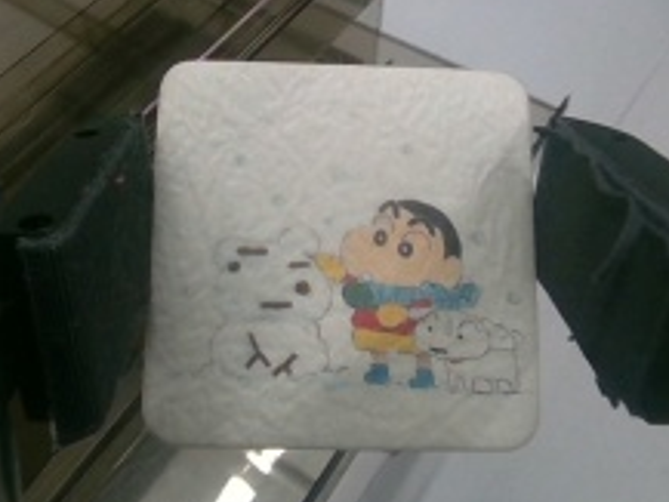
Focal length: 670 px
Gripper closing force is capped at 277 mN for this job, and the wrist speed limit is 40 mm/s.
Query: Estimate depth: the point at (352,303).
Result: 9.0 centimeters or so.
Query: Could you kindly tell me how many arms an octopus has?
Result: An octopus has eight arms.
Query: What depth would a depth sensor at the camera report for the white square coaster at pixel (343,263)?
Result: The depth is 9.1 centimeters.
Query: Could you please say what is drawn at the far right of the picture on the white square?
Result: It is a small white cartoon dog.
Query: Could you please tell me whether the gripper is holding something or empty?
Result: Holding something
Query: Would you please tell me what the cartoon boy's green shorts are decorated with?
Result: His shorts are yellow, and look plain.
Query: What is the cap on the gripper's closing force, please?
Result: 277 mN
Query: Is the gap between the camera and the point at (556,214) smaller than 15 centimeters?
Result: yep
